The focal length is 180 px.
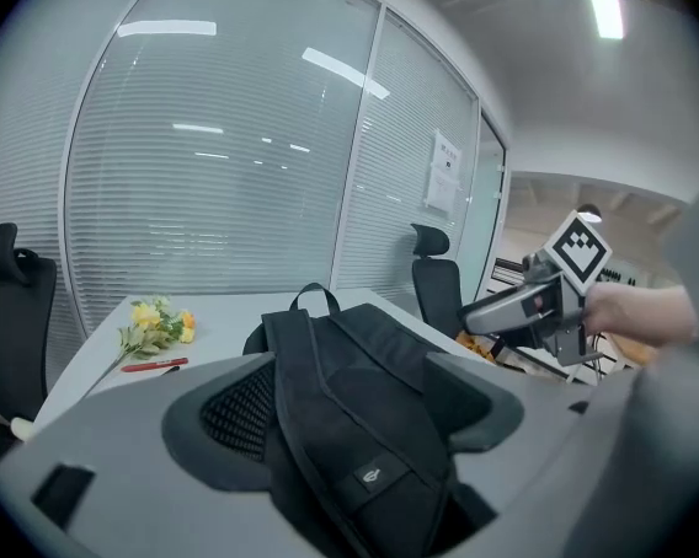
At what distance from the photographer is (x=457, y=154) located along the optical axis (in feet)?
3.351

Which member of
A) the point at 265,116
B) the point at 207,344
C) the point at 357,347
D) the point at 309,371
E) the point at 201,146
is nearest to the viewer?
the point at 309,371

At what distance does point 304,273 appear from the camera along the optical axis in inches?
29.93

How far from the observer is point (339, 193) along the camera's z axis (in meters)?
0.720

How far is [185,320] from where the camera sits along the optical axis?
0.337 m

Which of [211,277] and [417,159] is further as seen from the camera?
[417,159]

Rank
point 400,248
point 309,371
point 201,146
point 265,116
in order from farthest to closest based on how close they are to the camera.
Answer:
1. point 400,248
2. point 265,116
3. point 201,146
4. point 309,371

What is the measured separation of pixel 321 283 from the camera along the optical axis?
817mm

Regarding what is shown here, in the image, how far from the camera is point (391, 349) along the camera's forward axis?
0.962 ft

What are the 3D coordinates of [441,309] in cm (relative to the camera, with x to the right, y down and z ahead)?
(45.6, 15.4, 87.1)

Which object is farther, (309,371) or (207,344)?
(207,344)

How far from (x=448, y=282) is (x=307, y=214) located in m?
0.824

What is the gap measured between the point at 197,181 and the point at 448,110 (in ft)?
4.849

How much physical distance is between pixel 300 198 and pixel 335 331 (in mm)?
533

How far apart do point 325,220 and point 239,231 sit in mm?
334

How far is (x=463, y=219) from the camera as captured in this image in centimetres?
128.3

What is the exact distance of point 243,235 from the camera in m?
0.590

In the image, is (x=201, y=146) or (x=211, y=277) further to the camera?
(x=211, y=277)

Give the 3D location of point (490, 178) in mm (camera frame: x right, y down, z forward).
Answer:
(1491, -1037, 1518)

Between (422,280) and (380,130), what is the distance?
729 mm

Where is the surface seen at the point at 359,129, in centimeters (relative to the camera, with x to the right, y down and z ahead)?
(4.5, -63.2, 64.7)

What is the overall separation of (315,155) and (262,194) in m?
0.253

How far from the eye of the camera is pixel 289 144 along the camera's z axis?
0.555 metres
